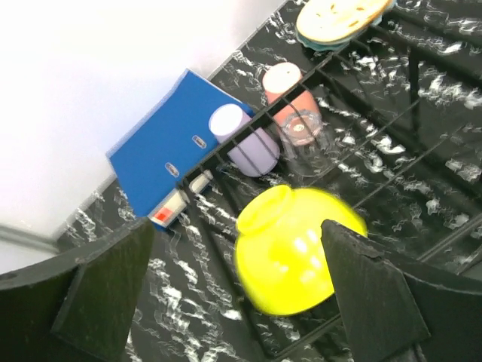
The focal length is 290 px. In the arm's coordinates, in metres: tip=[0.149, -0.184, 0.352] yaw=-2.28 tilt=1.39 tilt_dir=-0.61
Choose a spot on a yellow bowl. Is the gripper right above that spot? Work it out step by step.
Yellow bowl: at (280, 262)
Going straight down, the gripper lands at: (287, 253)
Error right in the picture ≈ -0.006 m
Error up in the picture ≈ -0.004 m
Picture right, in the arm's axes = (cos(yaw), sin(yaw)) = (cos(-2.28), sin(-2.28)) = (-0.651, -0.759)
Picture up, in the arm's axes = (-sin(yaw), cos(yaw)) = (0.759, -0.651)
Move = error right · picture right + error up · picture up = -0.006 · (-0.651, -0.759) + (-0.004) · (0.759, -0.651) = (0.001, 0.007) m
Goal = tip + move = (0.149, -0.184) + (0.001, 0.007) = (0.150, -0.177) m
Distance to move = √(0.001² + 0.007²) = 0.007 m
Lined up (within 0.02 m)? 0.007 < 0.02, so yes
